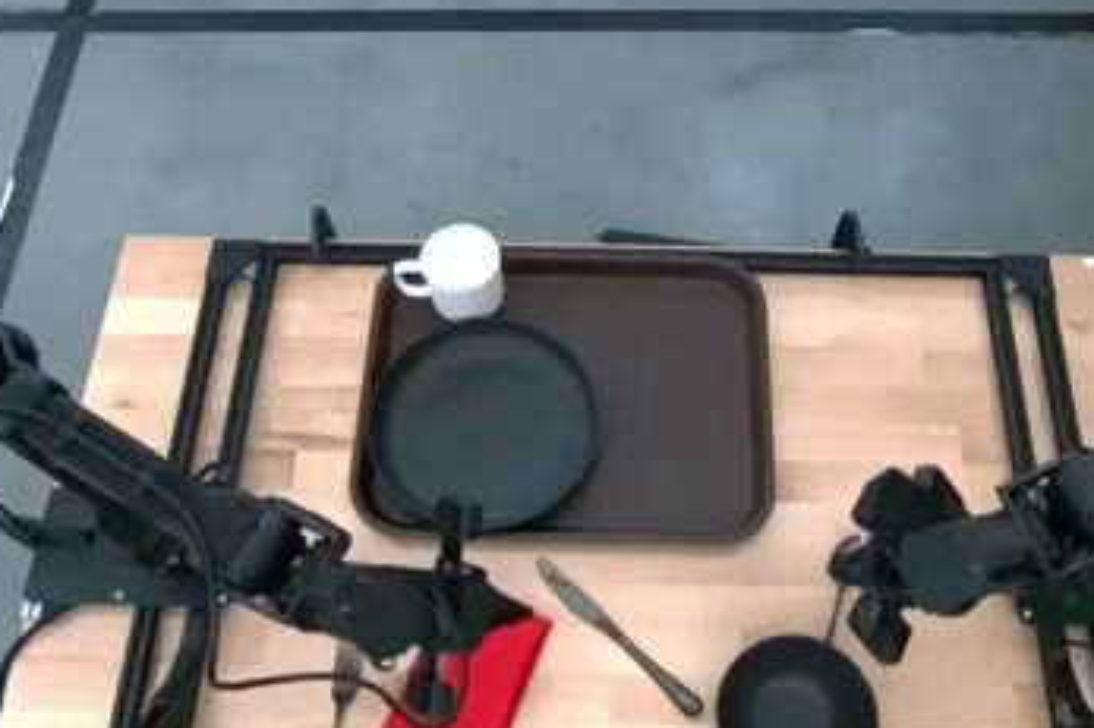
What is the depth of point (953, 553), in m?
0.69
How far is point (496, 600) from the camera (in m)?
0.85
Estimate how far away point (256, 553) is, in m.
0.73
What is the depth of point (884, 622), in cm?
77.6
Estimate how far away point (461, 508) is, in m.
0.81
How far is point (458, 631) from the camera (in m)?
0.75
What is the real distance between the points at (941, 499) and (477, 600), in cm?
39.8
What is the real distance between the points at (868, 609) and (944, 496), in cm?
14.2
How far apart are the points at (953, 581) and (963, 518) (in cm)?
11.1
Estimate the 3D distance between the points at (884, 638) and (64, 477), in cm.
66.5
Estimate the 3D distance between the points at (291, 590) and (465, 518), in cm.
15.0
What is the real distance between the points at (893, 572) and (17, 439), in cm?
65.3
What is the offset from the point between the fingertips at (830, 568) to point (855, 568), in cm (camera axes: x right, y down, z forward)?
1.1, -0.7, -4.6
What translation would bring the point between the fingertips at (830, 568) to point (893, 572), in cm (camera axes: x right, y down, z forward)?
3.2, -1.0, -8.5
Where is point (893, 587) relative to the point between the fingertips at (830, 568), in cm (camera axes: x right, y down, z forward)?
3.1, 0.2, -8.9
